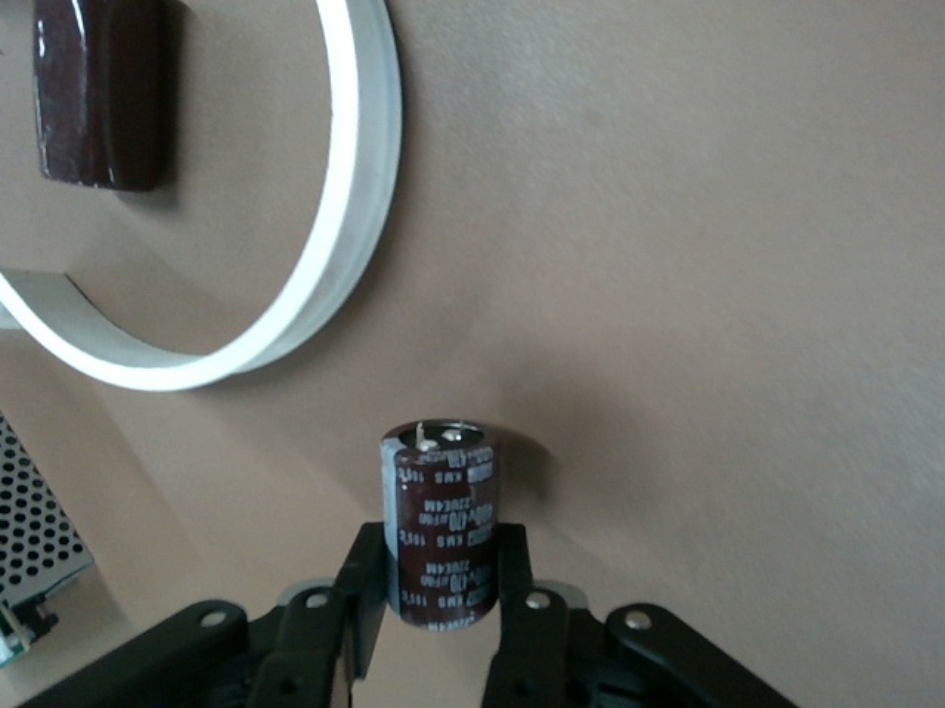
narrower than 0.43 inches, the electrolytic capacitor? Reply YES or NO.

NO

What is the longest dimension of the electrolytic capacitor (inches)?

Roughly 2.0 inches at its longest.

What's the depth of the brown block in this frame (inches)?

The camera is 6.4 inches from the brown block.

